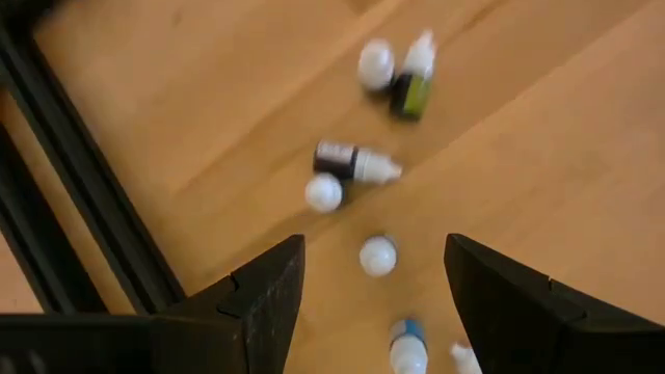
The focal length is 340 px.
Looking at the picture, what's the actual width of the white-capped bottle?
2.1 centimeters
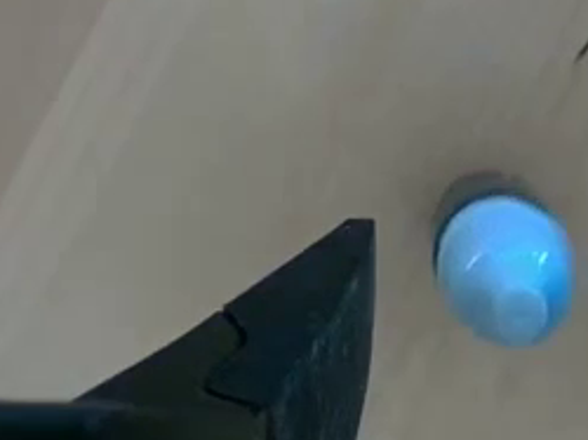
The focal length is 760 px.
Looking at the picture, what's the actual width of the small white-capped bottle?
1.8 centimeters
